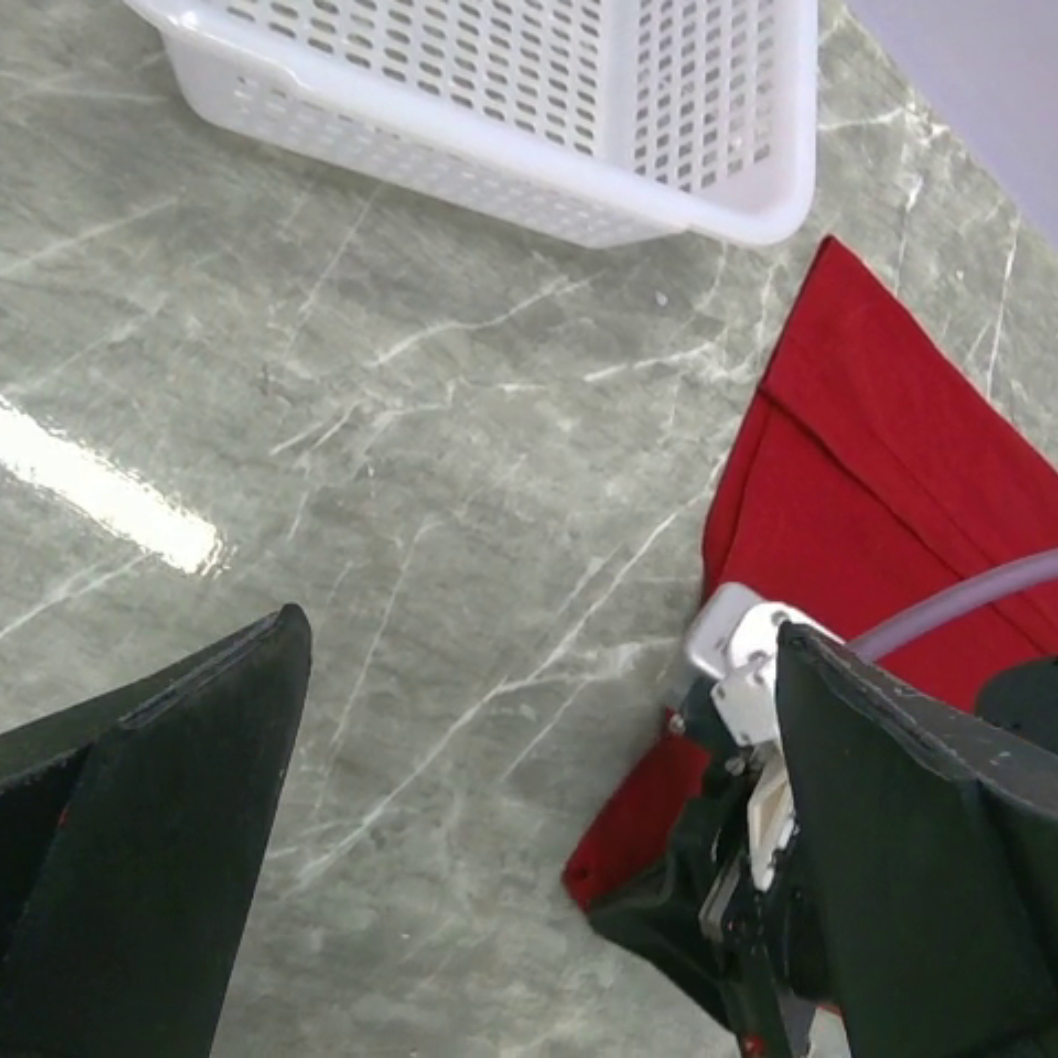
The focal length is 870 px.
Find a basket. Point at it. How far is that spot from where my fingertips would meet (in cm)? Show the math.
Where the fingertips would meet: at (540, 637), depth: about 14.9 cm
Basket: at (594, 122), depth: about 42.2 cm
Ahead = object depth - fingertip depth = 42.2 - 14.9 = 27.3 cm
Right of the fingertips: about 1.6 cm
Down from the fingertips: about -22.1 cm
Distance = sqrt(ahead^2 + right^2 + down^2) = sqrt(27.3^2 + 1.6^2 + (-22.1)^2) = 35.2 cm
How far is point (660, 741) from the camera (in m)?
0.400
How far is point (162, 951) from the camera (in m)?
0.099
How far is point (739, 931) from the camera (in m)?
0.251
